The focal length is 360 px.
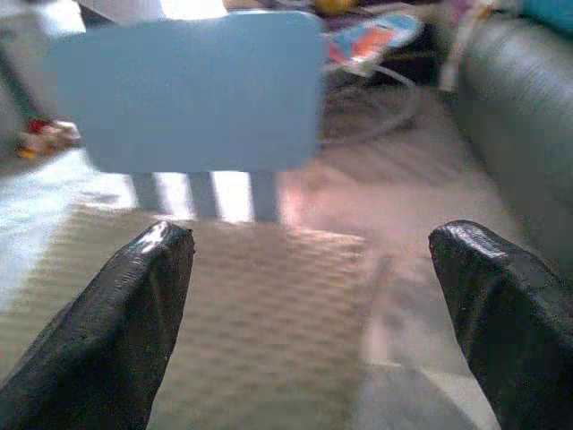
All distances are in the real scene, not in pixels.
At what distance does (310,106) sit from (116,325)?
403 millimetres

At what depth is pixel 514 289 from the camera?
2.72 inches

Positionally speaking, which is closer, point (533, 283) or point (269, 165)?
point (533, 283)

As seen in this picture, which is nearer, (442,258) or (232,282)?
(442,258)

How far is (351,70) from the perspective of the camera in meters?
1.28

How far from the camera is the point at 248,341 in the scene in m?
0.34

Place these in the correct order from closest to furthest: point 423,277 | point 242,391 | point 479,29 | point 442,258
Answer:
1. point 442,258
2. point 242,391
3. point 423,277
4. point 479,29

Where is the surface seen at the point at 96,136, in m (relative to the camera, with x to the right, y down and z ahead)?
(-0.263, -0.102, 0.502)

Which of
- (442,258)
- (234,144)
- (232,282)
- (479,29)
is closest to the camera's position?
(442,258)

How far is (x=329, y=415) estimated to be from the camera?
0.30 m

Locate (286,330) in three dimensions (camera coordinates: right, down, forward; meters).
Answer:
(-0.002, 0.113, 0.349)

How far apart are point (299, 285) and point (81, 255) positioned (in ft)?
0.90

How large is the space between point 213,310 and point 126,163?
10.51 inches

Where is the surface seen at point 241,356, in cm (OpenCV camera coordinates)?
(-4.3, 13.3, 33.6)

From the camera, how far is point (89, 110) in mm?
485

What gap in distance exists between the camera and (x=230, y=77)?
0.43 metres

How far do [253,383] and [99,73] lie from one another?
1.343 feet

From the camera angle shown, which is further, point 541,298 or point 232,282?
point 232,282

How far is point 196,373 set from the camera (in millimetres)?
334

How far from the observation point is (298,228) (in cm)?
47.1

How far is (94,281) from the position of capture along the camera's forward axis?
70mm

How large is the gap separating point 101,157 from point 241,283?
11.44 inches

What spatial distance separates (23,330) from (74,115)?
0.902 ft
